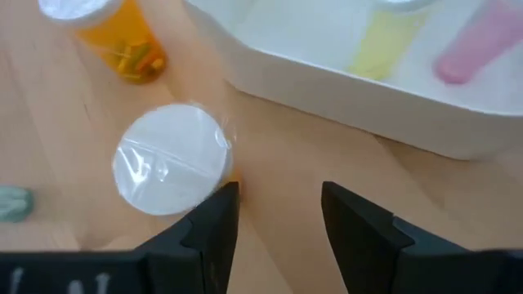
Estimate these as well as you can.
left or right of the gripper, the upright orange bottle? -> Left, judging by the image.
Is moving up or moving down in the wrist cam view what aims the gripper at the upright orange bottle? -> The answer is up.
